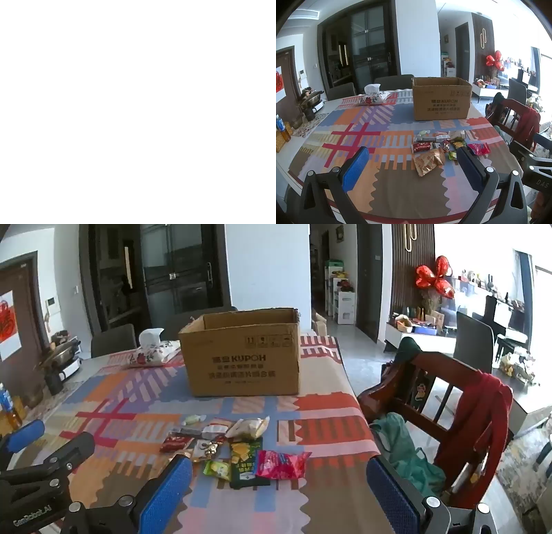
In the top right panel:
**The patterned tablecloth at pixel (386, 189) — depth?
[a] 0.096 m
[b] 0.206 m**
[b] 0.206 m

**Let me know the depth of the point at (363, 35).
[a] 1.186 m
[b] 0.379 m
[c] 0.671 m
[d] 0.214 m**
[a] 1.186 m

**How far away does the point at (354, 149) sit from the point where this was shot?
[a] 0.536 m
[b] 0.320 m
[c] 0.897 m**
[b] 0.320 m

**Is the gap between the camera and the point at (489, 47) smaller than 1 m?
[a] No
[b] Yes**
[a] No

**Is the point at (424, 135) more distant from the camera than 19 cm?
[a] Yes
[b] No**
[a] Yes

